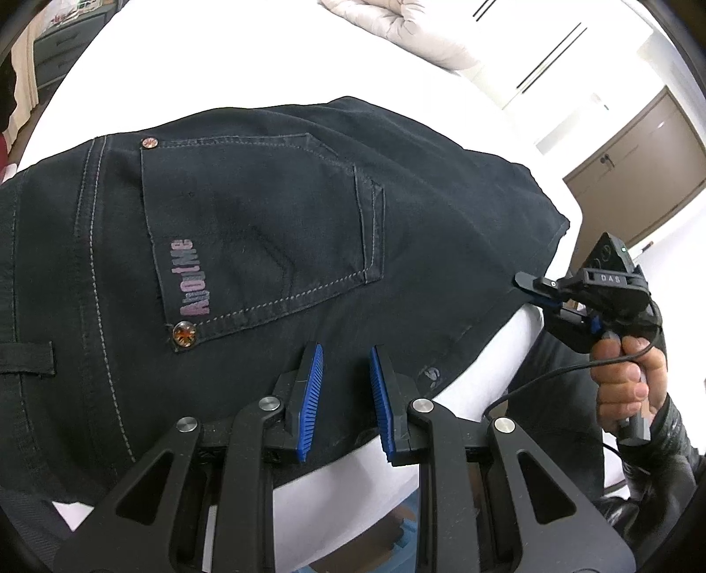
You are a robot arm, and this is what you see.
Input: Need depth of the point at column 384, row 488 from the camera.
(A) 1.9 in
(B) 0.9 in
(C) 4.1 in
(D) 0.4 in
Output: C
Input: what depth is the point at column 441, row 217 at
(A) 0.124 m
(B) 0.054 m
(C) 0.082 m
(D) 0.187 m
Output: D
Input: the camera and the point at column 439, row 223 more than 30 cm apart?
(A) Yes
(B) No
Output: B
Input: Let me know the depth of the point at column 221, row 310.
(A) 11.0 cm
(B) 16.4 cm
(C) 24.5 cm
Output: A
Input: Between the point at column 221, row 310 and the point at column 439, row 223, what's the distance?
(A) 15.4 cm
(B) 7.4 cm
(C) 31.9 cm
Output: A
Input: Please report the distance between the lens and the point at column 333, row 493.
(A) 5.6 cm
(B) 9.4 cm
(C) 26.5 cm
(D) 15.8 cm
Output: B
